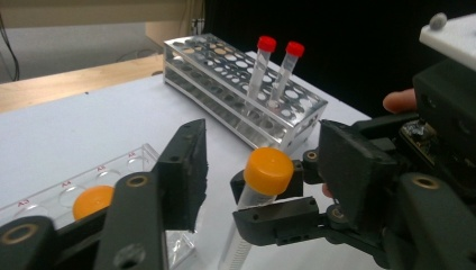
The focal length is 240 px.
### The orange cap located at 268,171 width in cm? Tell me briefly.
roughly 2.0 centimetres

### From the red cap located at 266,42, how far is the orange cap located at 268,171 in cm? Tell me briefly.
Somewhere around 22.5 centimetres.

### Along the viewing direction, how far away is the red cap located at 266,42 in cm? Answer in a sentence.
It's about 29.1 centimetres away.

